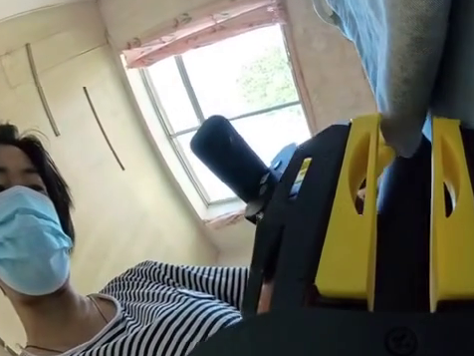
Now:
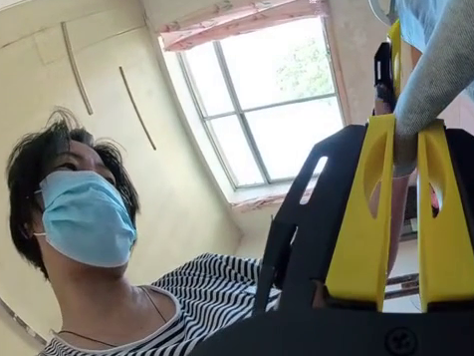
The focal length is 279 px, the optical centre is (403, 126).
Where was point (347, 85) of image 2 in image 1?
[310, 92]
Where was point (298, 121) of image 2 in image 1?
[265, 131]
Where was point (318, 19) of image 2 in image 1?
[277, 27]
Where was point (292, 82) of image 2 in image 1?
[260, 94]
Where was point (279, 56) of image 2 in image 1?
[241, 67]
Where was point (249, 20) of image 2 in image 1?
[208, 32]
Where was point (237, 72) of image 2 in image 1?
[200, 86]
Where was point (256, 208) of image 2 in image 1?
[230, 223]
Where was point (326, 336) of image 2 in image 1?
on the gripper
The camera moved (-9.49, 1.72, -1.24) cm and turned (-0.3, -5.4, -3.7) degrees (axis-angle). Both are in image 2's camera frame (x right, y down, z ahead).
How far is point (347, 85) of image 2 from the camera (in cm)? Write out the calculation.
Match in image 1: (310, 92)
Lens distortion: small
With the camera's turn undone = (310, 92) rotated by (0.3, 5.4, 3.7) degrees = (341, 86)
Shift in x = 341 - 347 = -6 px, too small to triangulate
Depth by eye ≈ 353.8 cm
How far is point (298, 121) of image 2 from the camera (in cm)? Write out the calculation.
Match in image 1: (265, 131)
Lens distortion: too large to triangulate
Depth by eye ≈ 392.2 cm
